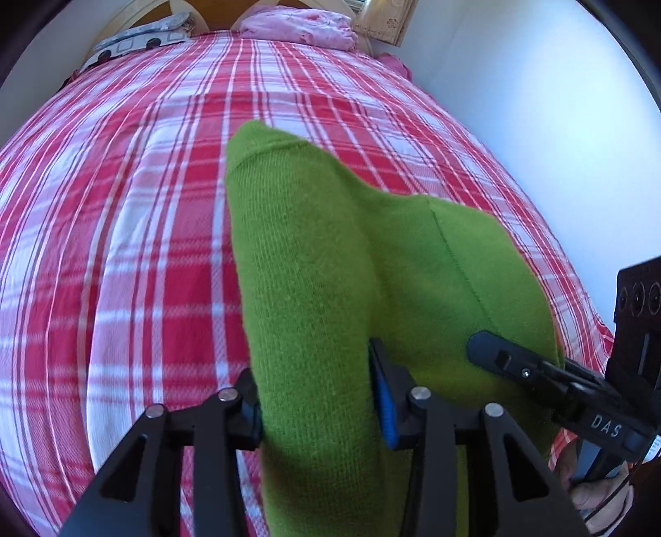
Tell me the distance from the viewpoint to the green sweater at (342, 264). No need to be exact. 103 millimetres
From where this photo was taken, how far away is pixel (300, 459)? No need to be exact. 65 millimetres
How much distance separates the camera from the bedspread at (123, 247)? No need to be exact. 149 millimetres
the depth at the green knit garment at (330, 289)? No need to be exact. 94 millimetres
